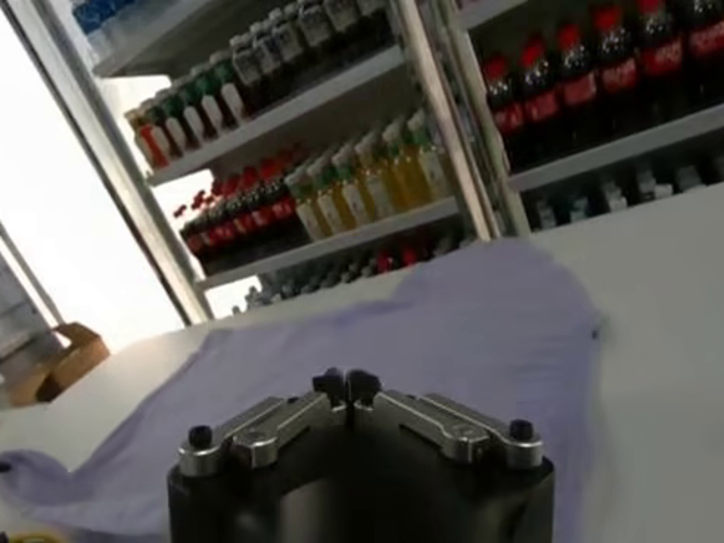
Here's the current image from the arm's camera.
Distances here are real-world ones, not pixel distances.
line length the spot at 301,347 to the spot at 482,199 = 60.0cm
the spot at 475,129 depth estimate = 105.5cm
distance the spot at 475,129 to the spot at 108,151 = 188.9cm
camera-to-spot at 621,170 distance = 118.1cm
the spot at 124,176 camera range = 227.5cm
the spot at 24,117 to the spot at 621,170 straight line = 260.6cm
